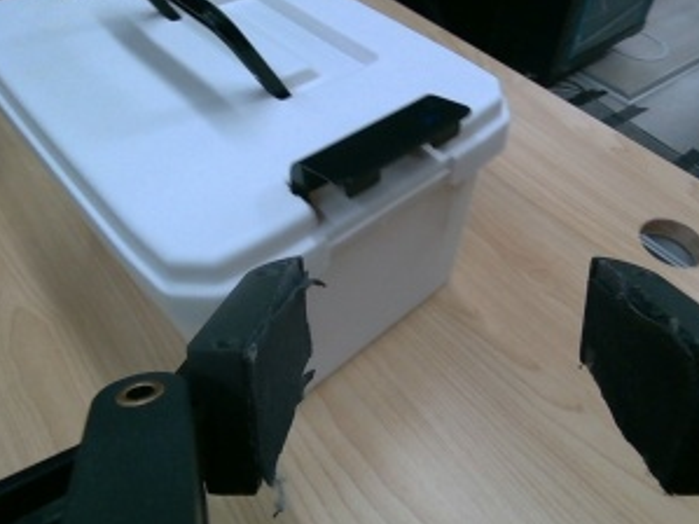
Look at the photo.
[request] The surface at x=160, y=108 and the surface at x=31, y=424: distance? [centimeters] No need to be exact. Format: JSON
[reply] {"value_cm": 19}
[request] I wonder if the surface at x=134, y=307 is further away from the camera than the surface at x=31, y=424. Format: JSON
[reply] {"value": true}
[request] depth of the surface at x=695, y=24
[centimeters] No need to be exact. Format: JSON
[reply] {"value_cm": 186}
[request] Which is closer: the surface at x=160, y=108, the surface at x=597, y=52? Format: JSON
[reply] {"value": "surface at x=160, y=108"}
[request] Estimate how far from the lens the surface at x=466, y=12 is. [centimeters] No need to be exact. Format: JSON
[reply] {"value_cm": 151}
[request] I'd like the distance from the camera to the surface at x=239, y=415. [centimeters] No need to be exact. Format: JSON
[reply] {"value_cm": 7}
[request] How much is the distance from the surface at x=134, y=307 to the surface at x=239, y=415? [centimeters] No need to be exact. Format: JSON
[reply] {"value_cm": 29}
